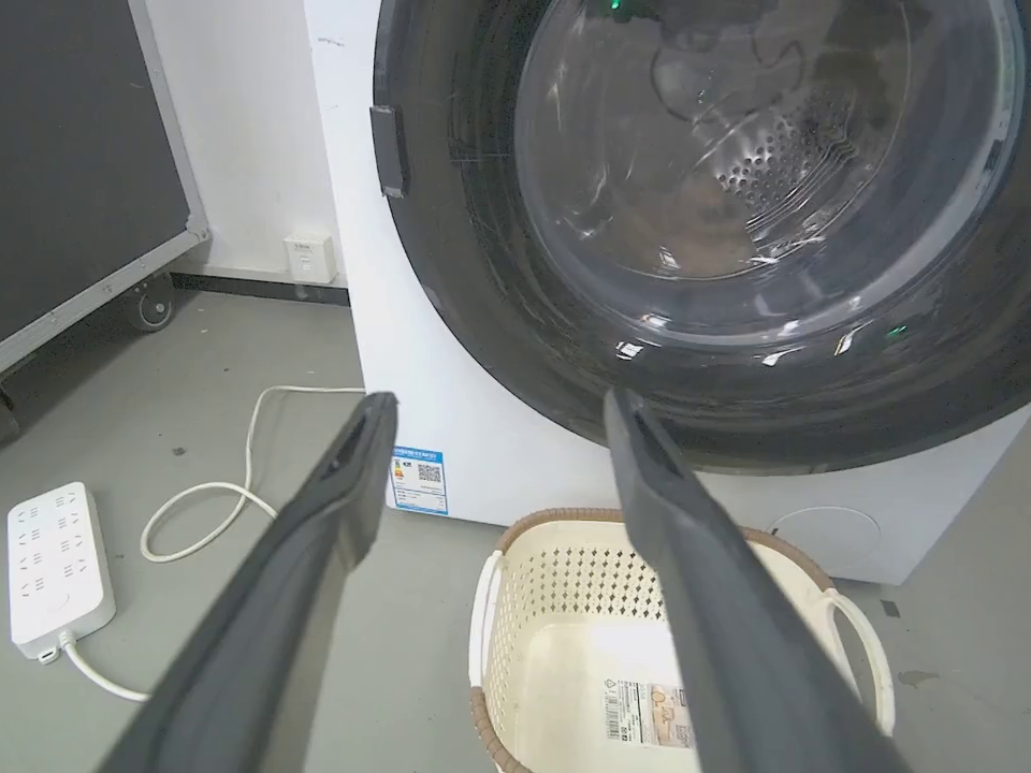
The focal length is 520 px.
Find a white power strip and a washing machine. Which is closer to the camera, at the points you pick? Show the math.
White power strip: pixel (60, 578), depth ≈ 59.0 cm
Washing machine: pixel (814, 216), depth ≈ 40.1 cm
Comparison: 40.1 < 59.0
Answer: washing machine
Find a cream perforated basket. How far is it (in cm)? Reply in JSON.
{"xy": [570, 642], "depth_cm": 55.6}
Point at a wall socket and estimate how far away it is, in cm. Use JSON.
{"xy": [308, 248], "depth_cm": 110.5}
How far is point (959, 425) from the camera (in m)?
0.376
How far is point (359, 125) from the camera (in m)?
0.395
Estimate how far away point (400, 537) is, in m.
0.667
